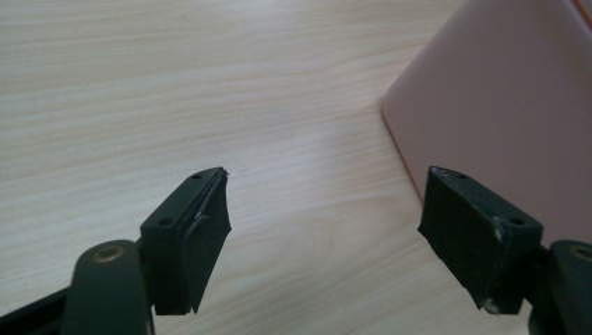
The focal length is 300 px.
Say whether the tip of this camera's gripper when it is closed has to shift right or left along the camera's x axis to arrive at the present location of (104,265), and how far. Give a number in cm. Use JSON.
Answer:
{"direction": "left", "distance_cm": 4.9}

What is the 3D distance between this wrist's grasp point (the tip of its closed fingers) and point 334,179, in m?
0.091

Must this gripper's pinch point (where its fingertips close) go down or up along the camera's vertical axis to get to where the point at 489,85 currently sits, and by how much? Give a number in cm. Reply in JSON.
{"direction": "up", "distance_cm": 4.8}

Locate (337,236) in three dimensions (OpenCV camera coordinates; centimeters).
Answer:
(2.6, 4.4, 19.2)

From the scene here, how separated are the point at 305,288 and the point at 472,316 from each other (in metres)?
0.114

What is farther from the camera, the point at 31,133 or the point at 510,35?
the point at 31,133

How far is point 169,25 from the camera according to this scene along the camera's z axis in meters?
0.209

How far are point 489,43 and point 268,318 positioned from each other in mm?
182

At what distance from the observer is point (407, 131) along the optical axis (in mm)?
207

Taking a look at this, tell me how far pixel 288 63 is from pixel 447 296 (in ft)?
0.634

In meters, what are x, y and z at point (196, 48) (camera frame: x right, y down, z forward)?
(-0.069, -0.083, 0.208)

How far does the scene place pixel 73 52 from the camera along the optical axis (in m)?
0.188

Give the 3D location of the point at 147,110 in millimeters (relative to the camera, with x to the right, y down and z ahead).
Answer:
(-93, -35, 188)

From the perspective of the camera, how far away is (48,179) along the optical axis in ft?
0.542

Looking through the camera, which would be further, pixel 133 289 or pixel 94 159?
pixel 94 159

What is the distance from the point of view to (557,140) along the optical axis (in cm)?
13.1

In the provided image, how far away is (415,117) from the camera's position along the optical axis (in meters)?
0.197

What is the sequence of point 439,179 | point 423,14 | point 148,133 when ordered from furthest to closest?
point 423,14 > point 148,133 > point 439,179

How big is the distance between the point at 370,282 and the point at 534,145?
11.5 cm

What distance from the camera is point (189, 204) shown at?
7.7 cm

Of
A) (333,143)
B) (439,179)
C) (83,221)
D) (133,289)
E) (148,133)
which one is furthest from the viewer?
(333,143)

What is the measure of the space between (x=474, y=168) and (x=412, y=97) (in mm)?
58

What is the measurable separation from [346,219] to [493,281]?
0.128 meters

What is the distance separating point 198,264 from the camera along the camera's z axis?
0.078 meters

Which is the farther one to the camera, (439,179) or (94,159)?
(94,159)

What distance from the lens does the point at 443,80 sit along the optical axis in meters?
0.171

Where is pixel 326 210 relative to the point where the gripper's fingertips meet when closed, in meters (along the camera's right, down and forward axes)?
(0.010, 0.020, 0.082)
